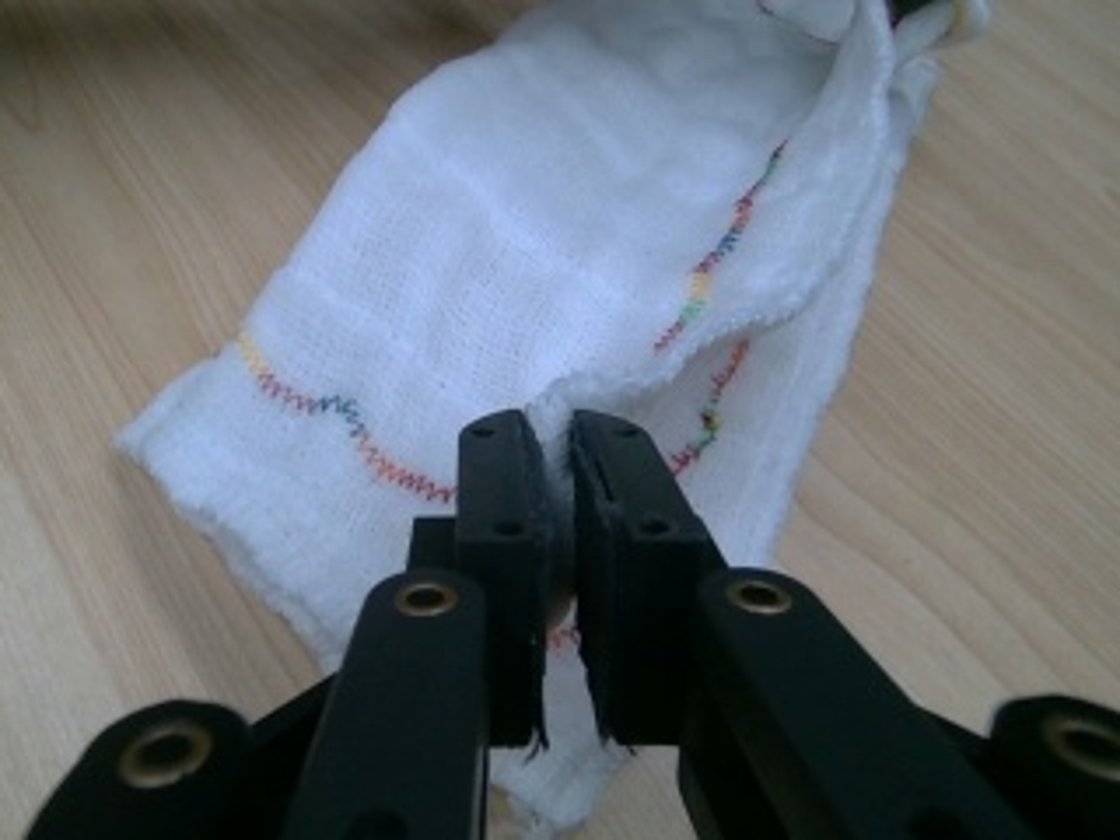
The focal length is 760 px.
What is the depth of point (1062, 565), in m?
0.184
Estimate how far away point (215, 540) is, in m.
0.143
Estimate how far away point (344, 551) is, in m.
0.152
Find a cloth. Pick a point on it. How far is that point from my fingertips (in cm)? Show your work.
Where the fingertips would meet: at (545, 464), depth ≈ 11.2 cm
Cloth: at (593, 236), depth ≈ 20.8 cm
Forward = object depth − fingertip depth = 20.8 − 11.2 = 9.6 cm
Right of the fingertips ≈ 2.1 cm
Down from the fingertips ≈ -5.7 cm
Distance = √(forward² + right² + down²) = √(9.6² + 2.1² + (-5.7)²) = 11.4 cm
